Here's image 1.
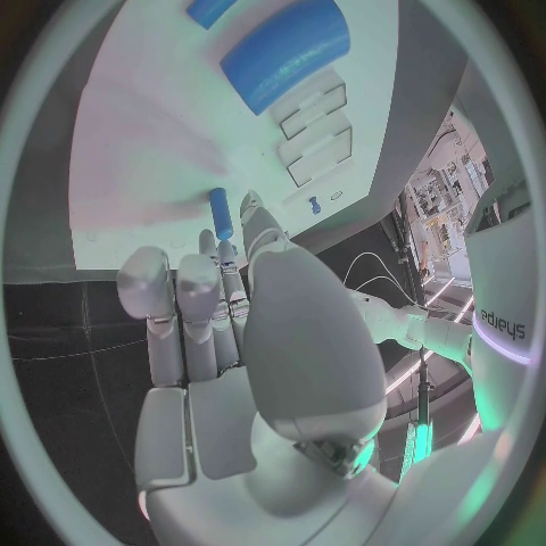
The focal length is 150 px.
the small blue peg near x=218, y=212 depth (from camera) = 0.13 meters
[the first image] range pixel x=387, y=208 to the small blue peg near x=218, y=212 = 0.63 meters
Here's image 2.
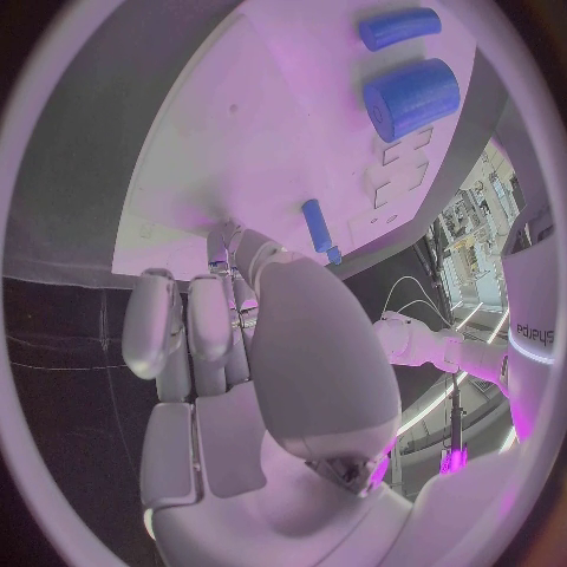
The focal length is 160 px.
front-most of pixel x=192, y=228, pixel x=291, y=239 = pixel x=192, y=228
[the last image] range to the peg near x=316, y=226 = 0.13 meters
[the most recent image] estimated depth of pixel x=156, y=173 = 0.08 meters
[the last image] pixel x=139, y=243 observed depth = 0.13 meters
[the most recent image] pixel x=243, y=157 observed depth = 0.10 meters
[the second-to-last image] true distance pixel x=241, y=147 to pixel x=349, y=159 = 0.14 meters
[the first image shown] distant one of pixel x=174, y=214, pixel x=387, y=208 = pixel x=387, y=208
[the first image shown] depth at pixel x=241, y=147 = 0.12 meters
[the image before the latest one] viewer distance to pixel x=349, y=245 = 0.70 meters
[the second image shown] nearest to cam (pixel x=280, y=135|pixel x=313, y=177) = pixel x=280, y=135
